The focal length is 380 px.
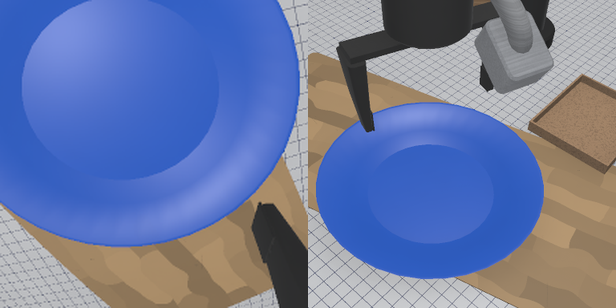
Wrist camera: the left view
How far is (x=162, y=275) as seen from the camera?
34.3cm

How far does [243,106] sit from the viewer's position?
0.814 feet

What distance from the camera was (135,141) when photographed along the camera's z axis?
26.4cm

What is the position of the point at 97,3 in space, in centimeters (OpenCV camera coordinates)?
(-3.3, -9.1, 21.4)

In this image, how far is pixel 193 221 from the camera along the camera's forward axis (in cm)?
28.1

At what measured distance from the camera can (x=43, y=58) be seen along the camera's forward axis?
9.02 inches

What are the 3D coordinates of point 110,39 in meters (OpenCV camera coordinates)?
(-0.026, -0.071, 0.226)

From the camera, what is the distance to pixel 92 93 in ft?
0.80

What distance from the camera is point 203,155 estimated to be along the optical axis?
0.885 ft

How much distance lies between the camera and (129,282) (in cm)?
34.6

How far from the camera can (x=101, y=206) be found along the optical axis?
0.926ft
